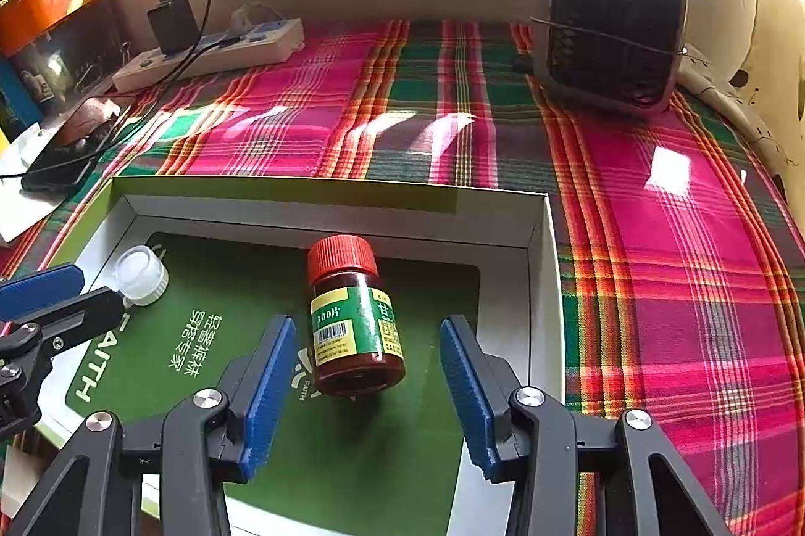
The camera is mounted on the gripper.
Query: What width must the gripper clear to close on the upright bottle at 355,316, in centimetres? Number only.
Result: 2.9
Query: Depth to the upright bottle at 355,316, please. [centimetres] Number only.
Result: 12.4
